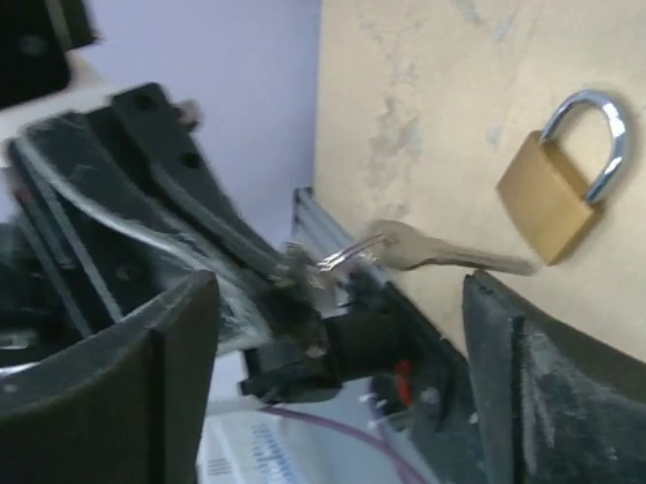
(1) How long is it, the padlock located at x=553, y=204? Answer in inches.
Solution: 3.8 in
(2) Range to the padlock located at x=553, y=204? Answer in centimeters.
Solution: 33.9 cm
